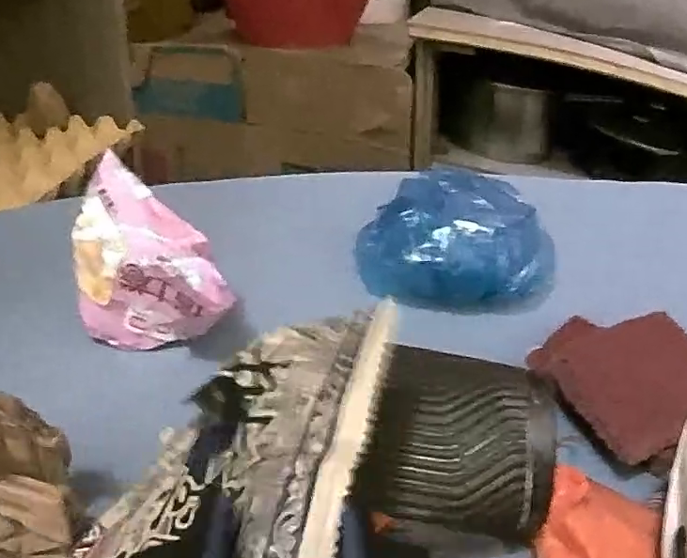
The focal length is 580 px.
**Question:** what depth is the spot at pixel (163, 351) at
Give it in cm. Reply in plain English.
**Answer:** The image puts the spot at pixel (163, 351) at a depth of 25.8 cm.

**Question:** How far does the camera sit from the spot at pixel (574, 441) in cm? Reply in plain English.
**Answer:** In this image, the depth of the spot at pixel (574, 441) is roughly 22.2 cm.

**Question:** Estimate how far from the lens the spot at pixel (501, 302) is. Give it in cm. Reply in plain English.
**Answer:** From the lens, the spot at pixel (501, 302) is about 29.2 cm away.

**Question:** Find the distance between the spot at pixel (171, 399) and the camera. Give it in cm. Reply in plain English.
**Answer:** From the viewpoint of this photo, the spot at pixel (171, 399) is 23.2 cm away.

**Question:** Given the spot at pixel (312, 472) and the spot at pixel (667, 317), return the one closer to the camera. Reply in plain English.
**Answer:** Of the spot at pixel (312, 472) and the spot at pixel (667, 317), the camera is closer to the spot at pixel (312, 472).

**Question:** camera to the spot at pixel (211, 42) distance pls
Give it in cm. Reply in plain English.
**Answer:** The range from the camera to the spot at pixel (211, 42) is 65.8 cm.

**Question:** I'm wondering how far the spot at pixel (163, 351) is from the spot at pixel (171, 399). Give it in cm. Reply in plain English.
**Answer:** In the real scene, the spot at pixel (171, 399) and the spot at pixel (163, 351) are separated by 3.3 cm, point to point.

